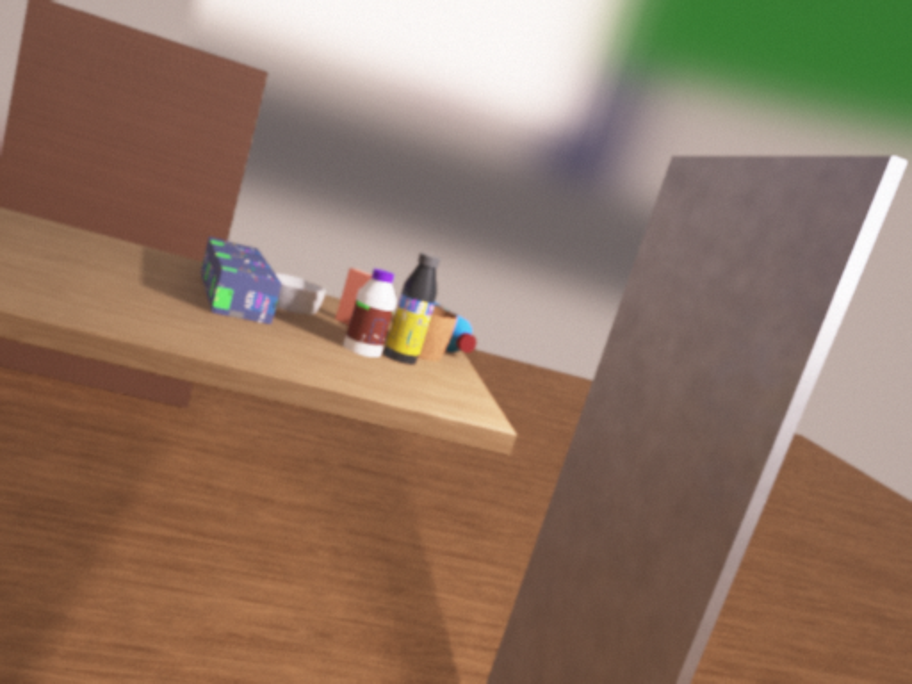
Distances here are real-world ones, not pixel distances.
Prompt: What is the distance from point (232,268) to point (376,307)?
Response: 202 mm.

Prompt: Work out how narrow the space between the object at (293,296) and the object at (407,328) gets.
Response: 162 mm.

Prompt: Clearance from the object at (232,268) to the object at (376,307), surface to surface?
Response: 102 mm.

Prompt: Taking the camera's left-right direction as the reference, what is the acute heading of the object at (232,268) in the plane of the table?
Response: 67 deg.

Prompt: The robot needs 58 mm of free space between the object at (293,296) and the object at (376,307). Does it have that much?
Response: Yes.

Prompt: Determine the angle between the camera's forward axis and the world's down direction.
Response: 79 deg.

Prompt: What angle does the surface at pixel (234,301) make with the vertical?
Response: 0 deg.

